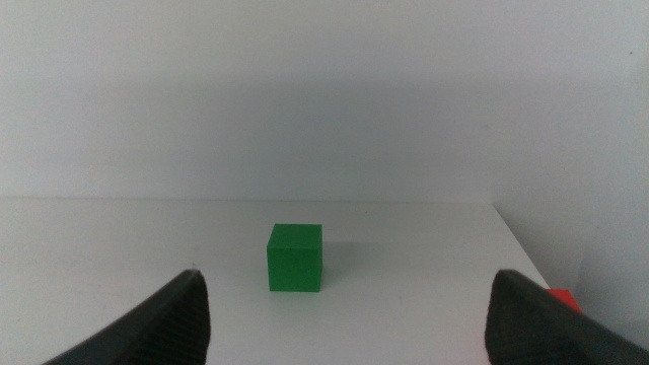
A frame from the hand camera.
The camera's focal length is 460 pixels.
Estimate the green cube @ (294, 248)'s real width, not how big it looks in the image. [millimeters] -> 53 mm
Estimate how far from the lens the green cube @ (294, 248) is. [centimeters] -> 45.0 cm
